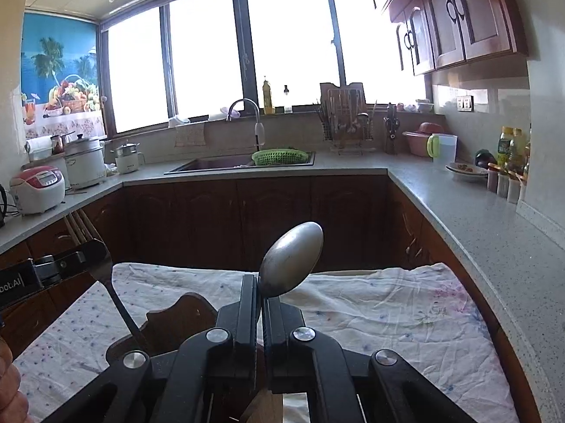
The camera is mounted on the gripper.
Operator: Depth of the metal spoon near (292, 259) from the viewer in m?
Robot: 0.11 m
Operator: In the real world, how wide is the metal spoon near (292, 259) in m?
Robot: 0.02 m
